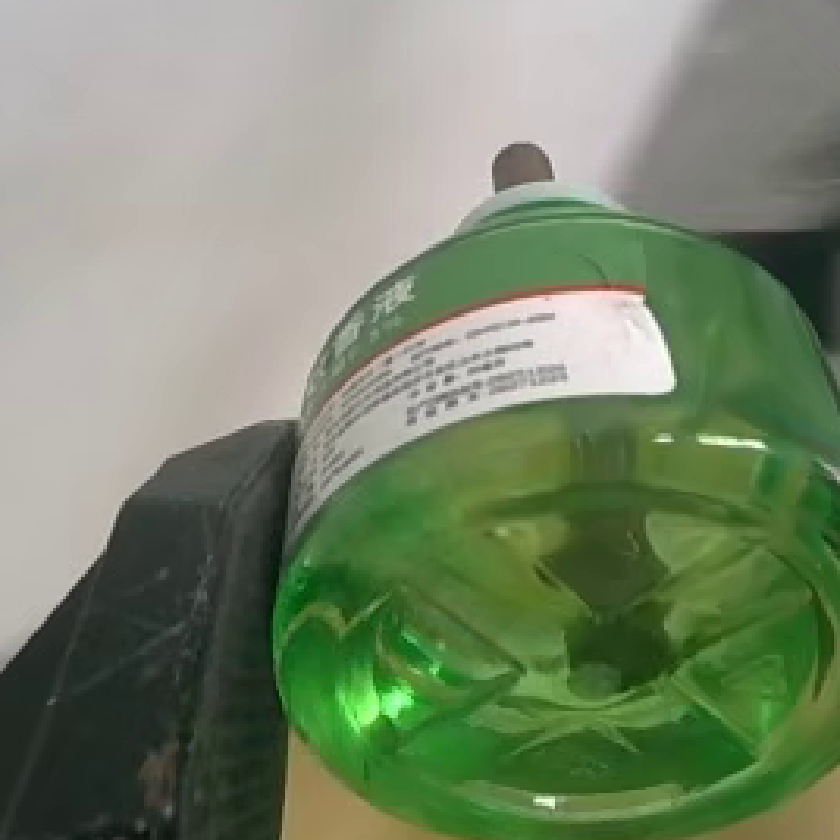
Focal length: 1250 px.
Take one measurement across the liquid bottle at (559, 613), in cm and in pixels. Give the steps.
True size ≈ 4.6 cm
Opposite edges: (447, 831), (742, 260)
Apparent size = √((742 - 447)² + (831 - 260)²) = 643 px
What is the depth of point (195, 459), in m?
0.09
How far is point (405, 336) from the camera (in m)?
0.09
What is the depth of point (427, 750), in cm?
8.5
